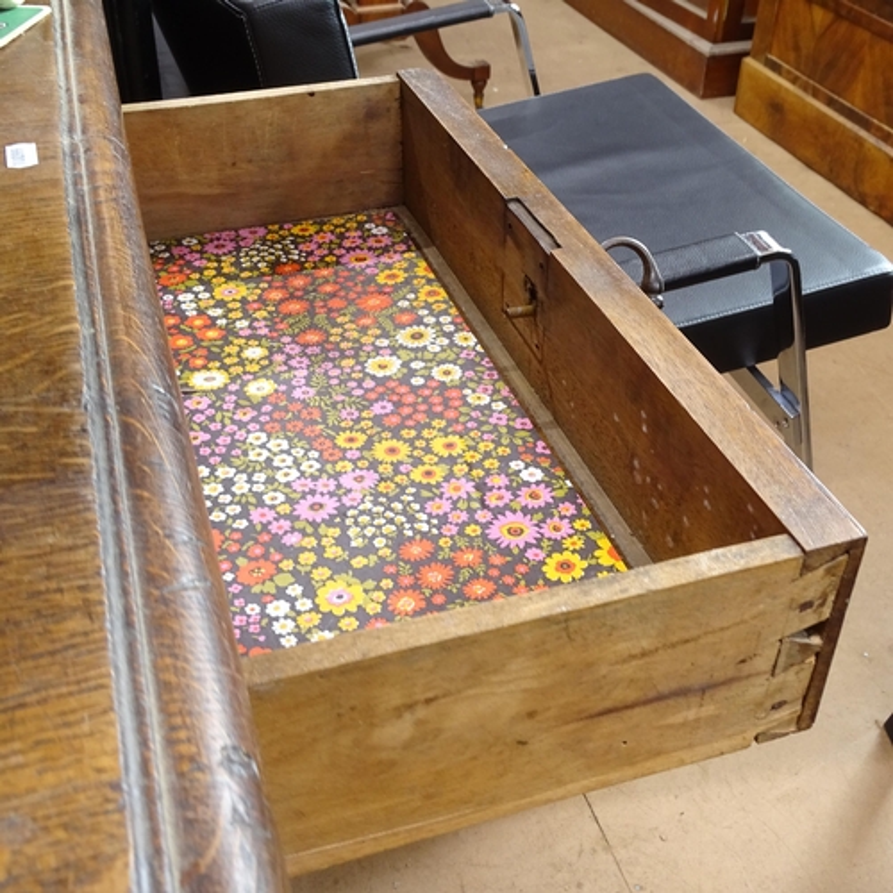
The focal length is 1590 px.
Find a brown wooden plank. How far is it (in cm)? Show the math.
Pixel: (525, 699)
Endpoints: (268, 768), (788, 618)
Size in pixels = sqrt((788 - 268)**2 + (768 - 618)**2) = 541 px
True size ~ 28.1 cm
Distance from the camera = focal length * true size / size in pixels = 1590 * 28.1 / 541 = 82.6 cm
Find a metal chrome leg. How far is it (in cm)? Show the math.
Pixel: (790, 365)
Endpoints: (779, 247), (808, 467)
Size in pixels = sqrt((808 - 779)**2 + (467 - 247)**2) = 222 px
True size ~ 19.5 cm
Distance from the camera = focal length * true size / size in pixels = 1590 * 19.5 / 222 = 139.7 cm
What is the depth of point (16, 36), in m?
1.147
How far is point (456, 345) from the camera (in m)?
1.198
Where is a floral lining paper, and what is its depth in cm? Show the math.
Pixel: (358, 436)
Endpoints: (200, 236), (483, 600)
Size in pixels = sqrt((483 - 200)**2 + (600 - 236)**2) = 461 px
True size ~ 31.9 cm
Distance from the camera = focal length * true size / size in pixels = 1590 * 31.9 / 461 = 110.0 cm
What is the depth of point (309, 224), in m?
1.353
